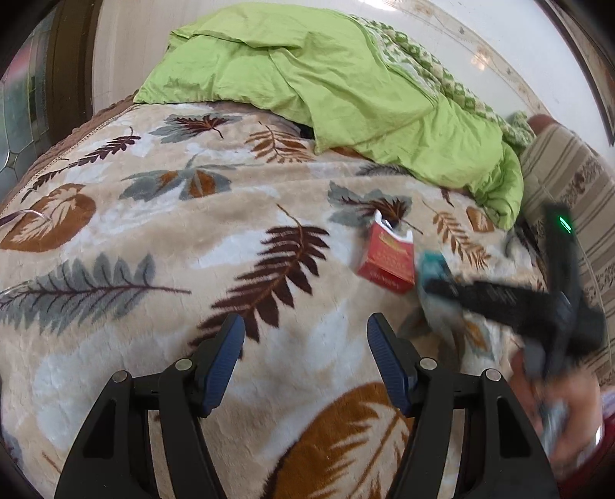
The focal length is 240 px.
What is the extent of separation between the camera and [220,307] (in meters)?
0.16

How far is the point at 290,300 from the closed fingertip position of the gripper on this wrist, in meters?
0.05

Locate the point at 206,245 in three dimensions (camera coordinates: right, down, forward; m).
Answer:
(-0.086, -0.009, 0.191)

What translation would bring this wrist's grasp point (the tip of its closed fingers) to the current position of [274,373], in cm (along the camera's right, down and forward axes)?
(-2.1, 4.3, 1.1)

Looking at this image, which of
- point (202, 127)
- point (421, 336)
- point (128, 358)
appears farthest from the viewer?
point (202, 127)

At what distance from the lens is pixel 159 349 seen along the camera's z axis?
4.89 inches

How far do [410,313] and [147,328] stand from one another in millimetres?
228

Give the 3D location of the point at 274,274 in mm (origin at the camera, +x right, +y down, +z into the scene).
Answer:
(-26, 16, 194)

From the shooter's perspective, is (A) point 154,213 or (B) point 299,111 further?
(B) point 299,111

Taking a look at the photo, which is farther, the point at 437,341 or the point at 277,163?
the point at 277,163

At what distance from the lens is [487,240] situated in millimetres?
393

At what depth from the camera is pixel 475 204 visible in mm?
546

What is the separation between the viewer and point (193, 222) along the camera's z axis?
7.78 inches

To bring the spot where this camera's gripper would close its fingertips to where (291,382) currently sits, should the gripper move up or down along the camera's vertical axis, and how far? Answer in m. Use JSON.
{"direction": "down", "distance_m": 0.049}

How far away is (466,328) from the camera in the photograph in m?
0.22

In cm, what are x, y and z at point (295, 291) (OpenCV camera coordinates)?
(-0.9, 2.9, 19.0)

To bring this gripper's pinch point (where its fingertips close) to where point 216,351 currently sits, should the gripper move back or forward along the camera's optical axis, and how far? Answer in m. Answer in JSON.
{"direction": "back", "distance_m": 0.046}

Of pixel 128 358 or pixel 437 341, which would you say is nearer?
pixel 128 358

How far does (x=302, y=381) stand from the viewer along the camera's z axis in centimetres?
14.3

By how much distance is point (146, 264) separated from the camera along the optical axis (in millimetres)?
159

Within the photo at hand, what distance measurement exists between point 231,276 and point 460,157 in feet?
1.91

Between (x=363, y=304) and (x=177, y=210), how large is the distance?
0.19 meters

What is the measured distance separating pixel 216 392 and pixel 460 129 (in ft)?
2.28

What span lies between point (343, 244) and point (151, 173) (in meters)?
0.24

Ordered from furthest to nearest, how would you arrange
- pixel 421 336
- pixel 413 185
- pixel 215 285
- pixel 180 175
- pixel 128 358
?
pixel 413 185 > pixel 180 175 > pixel 421 336 > pixel 215 285 > pixel 128 358

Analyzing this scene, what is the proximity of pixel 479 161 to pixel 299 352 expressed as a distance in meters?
0.62

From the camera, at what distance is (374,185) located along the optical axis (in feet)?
1.21
